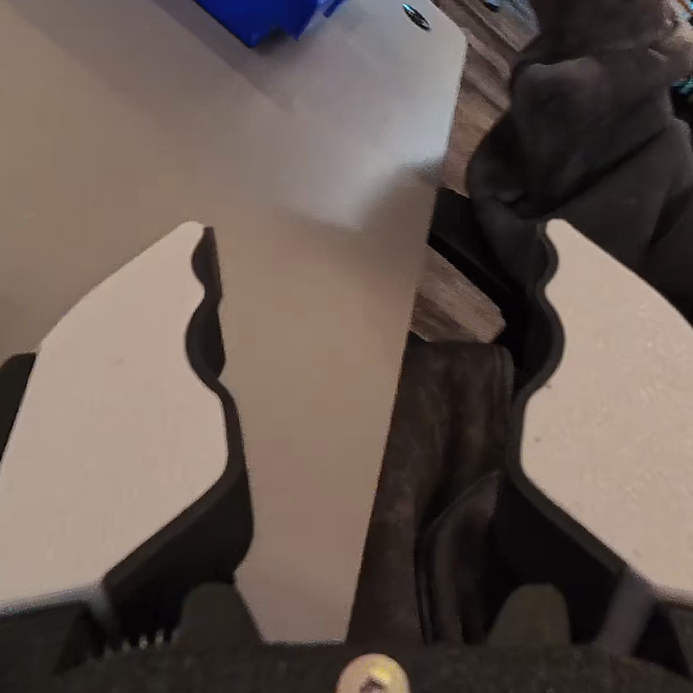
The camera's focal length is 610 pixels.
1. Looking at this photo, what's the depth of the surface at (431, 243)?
44.7 cm
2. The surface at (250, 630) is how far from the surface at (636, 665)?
3.4 cm
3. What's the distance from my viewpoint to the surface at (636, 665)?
5.4 cm
